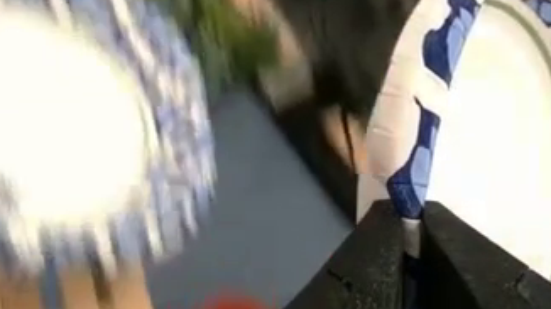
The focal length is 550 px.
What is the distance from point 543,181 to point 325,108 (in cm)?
59.9

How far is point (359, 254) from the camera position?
0.080 meters

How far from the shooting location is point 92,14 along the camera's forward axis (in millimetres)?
325

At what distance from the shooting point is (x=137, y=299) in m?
0.316

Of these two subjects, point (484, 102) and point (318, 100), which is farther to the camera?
point (318, 100)

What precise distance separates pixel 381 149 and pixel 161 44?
0.267 metres

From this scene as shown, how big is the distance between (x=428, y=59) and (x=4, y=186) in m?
0.226

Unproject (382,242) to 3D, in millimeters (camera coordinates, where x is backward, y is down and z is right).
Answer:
(-84, 14, 17)

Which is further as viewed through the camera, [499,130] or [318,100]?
[318,100]

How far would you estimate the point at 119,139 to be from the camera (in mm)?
320

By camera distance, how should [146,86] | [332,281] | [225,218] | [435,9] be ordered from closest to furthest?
[332,281]
[435,9]
[146,86]
[225,218]

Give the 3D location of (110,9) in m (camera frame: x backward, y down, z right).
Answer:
(-0.329, -0.084, -0.093)

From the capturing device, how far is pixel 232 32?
0.623m

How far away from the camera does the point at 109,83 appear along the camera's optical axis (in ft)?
1.071

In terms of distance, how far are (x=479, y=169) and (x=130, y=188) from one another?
0.212 metres

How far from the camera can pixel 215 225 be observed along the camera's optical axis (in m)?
0.625

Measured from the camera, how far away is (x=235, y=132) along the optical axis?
28.53 inches

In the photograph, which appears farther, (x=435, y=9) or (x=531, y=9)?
(x=531, y=9)

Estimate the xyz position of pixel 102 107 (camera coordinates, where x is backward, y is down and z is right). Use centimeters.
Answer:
(-32.2, -2.7, -9.5)

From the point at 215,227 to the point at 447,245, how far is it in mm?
553

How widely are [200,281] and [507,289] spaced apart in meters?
0.529

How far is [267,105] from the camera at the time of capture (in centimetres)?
78.8

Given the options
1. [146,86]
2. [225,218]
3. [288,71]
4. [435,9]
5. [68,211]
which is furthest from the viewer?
[288,71]
